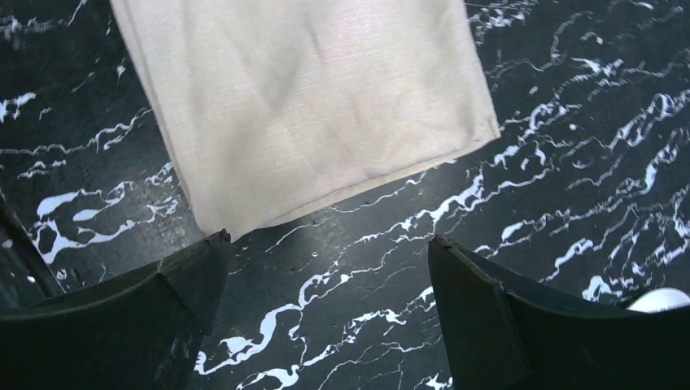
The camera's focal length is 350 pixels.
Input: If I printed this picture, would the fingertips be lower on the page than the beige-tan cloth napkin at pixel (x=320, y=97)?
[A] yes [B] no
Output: A
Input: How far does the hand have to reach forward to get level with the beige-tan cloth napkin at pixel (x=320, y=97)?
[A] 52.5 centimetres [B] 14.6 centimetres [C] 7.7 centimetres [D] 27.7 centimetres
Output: B
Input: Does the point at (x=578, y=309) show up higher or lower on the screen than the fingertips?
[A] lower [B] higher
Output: A
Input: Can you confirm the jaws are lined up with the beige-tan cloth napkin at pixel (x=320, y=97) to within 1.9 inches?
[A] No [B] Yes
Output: B
